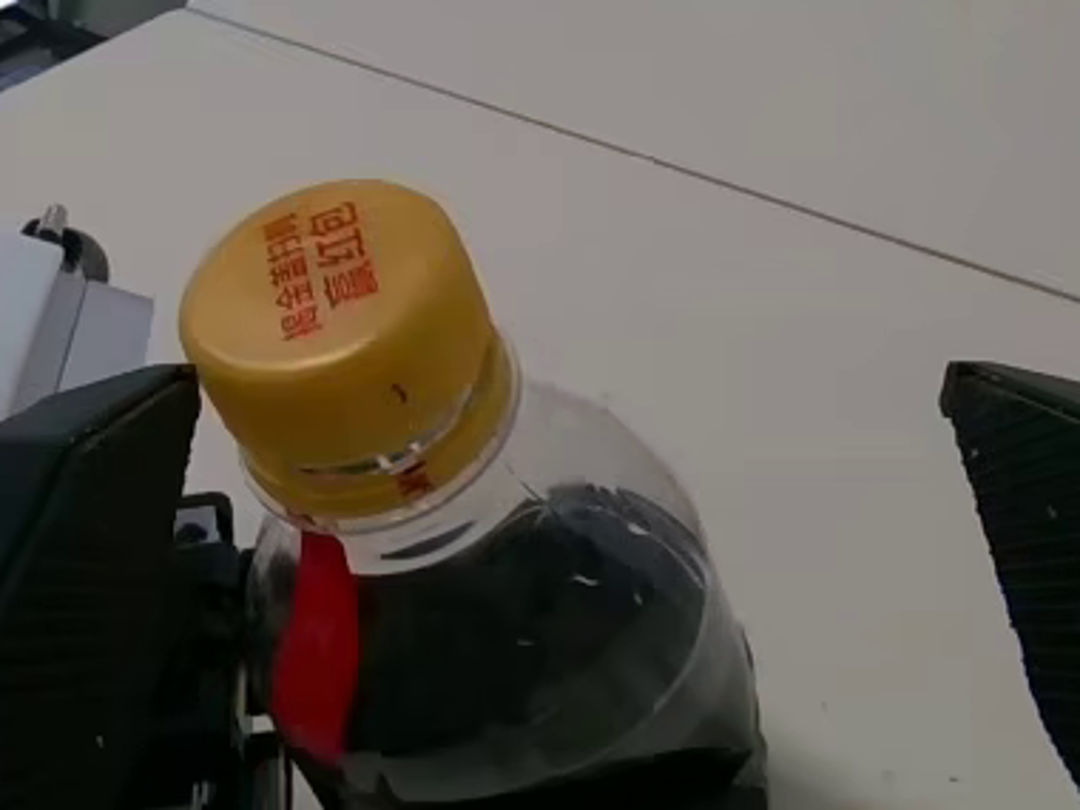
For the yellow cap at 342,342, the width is 2.8 centimetres.
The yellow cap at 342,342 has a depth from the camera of 10.0 centimetres.
